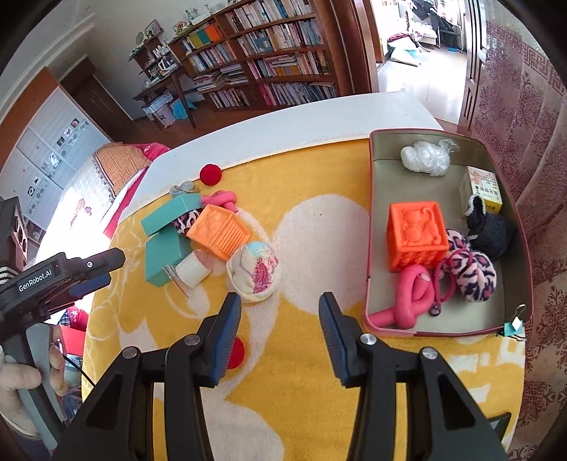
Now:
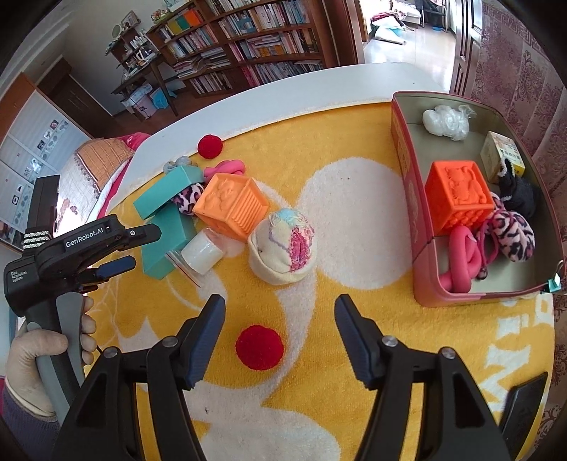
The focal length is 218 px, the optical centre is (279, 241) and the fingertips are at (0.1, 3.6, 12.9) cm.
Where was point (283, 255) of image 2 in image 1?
[248, 280]
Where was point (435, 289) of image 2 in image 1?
[366, 325]
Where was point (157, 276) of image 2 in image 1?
[157, 284]
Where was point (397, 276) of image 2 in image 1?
[347, 306]
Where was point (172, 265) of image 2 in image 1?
[168, 277]
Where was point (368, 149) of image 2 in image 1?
[344, 186]
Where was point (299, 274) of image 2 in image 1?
[261, 296]
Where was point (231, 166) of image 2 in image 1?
[223, 197]
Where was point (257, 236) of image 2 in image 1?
[232, 262]
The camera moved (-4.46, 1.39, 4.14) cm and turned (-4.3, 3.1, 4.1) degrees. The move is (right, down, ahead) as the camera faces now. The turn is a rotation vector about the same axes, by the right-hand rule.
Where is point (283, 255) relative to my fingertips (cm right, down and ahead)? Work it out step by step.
Same point in image 1: (248, 280)
Lens distortion: small
Without the rotation = (248, 280) rotated by (4.3, -3.1, -4.1) degrees = (239, 266)
Shift in x = 239 - 283 = -44 px
Pixels from centre = 239 - 279 = -40 px
Depth = (focal length * move right - pixels from centre * move ahead) / shift = (218 * (-4.46) - (-40) * 4.14) / (-44) = (-972.28 - (-165.6)) / (-44) = -806.68 / (-44) = 18.3 cm
Right of the camera = (x - centre x) * depth / focal length = (283 - 279) * 18.3 / 218 = 0.3 cm
Down from the camera = (y - centre y) * depth / focal length = (255 - 241) * 18.3 / 218 = 1.2 cm
From the fingertips = (right, down, depth) - fingertips = (0.3, 1.2, 18.3) - (0.1, 3.6, 12.9) = (0.2, -2.4, 5.4) cm
Between the fingers? no
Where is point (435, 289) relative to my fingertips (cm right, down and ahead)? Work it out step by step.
Same point in image 1: (366, 325)
Lens distortion: too large to triangulate
Depth by eye ≈ 11.9 cm
Right of the camera ≈ 10.8 cm
Down from the camera ≈ 3.3 cm
From the fingertips = (right, down, depth) - fingertips = (10.8, 3.3, 11.9) - (0.1, 3.6, 12.9) = (10.7, -0.3, -1.0) cm
Between the fingers? no
